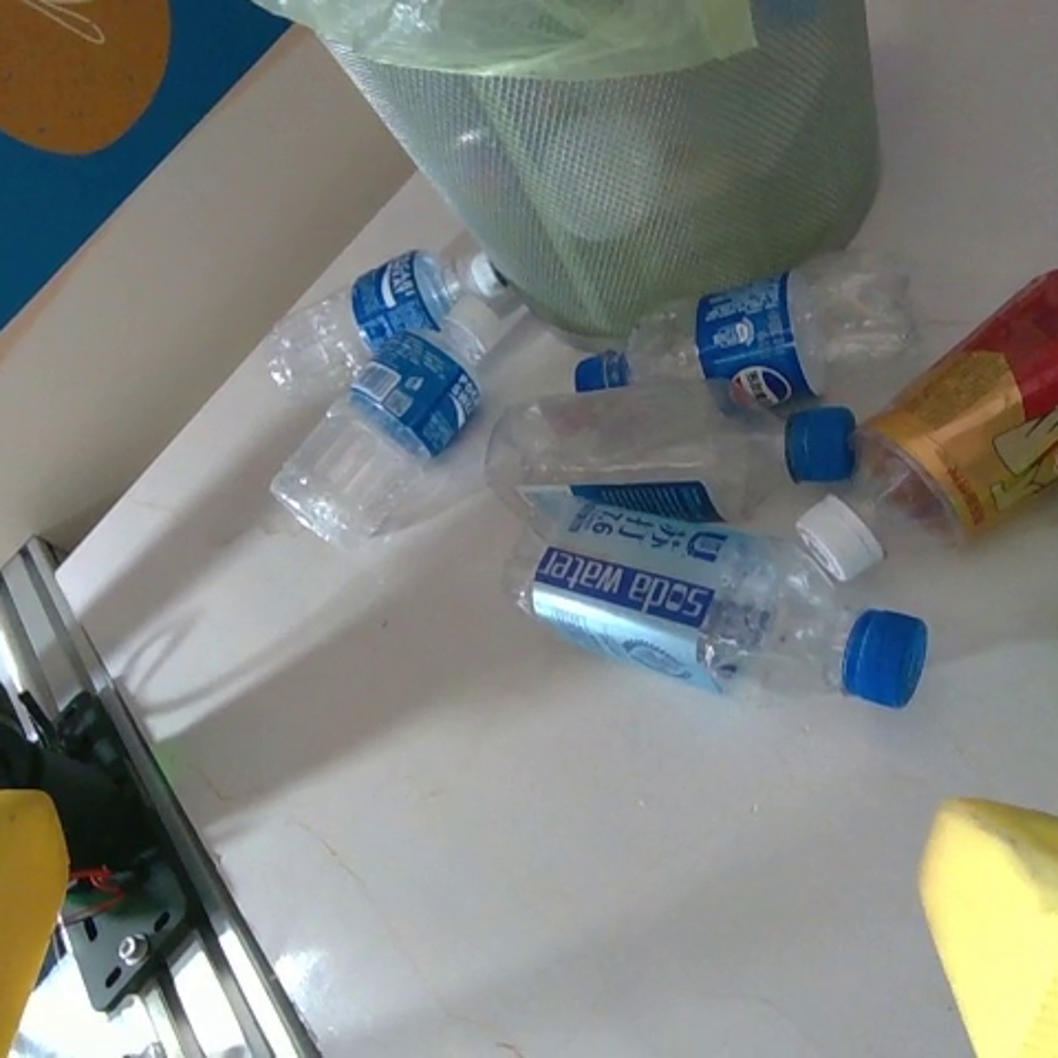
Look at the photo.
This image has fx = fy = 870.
Query: width of the white cap? No need to be exact. Say it as you would aloud.
Result: Two centimetres
